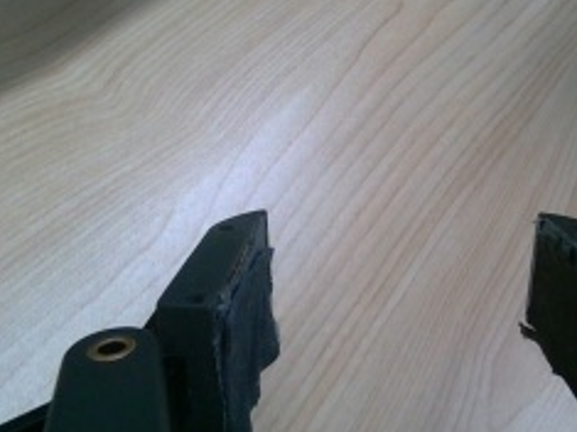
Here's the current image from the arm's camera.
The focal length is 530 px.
- If you measured from the camera, would the spot at x=401, y=177 or the spot at x=20, y=310 be closer?
- the spot at x=20, y=310
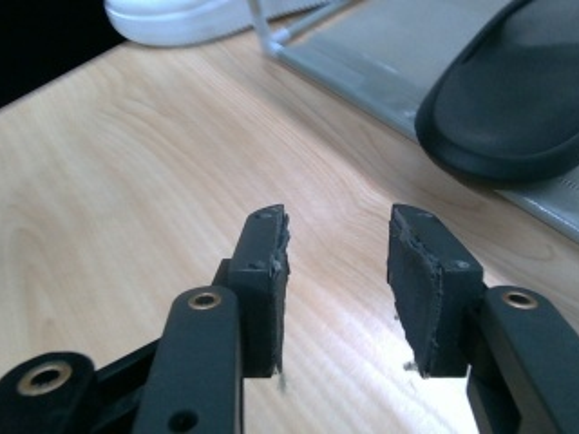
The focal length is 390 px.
- If you measured from the camera, would the spot at x=28, y=387 or the spot at x=321, y=203 be closer?
- the spot at x=28, y=387
